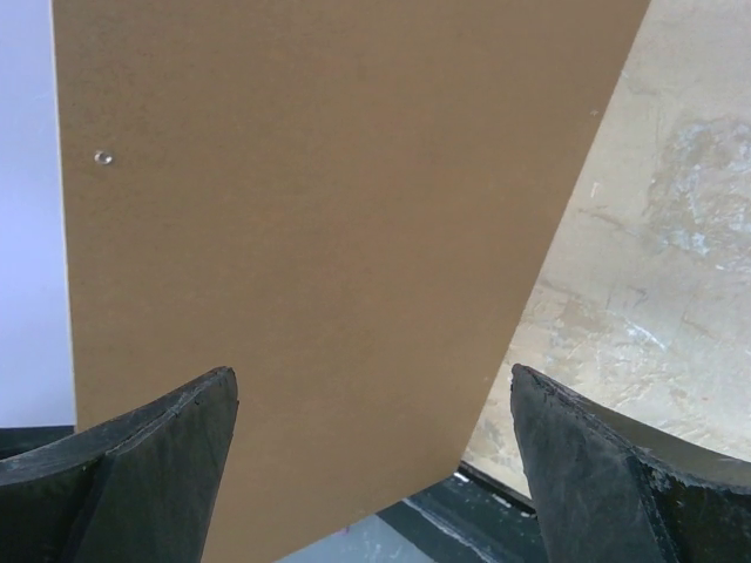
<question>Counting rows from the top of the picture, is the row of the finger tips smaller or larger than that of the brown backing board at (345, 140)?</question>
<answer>larger</answer>
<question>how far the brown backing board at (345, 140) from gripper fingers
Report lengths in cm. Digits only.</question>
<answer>11.0</answer>
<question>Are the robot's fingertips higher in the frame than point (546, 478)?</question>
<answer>yes</answer>
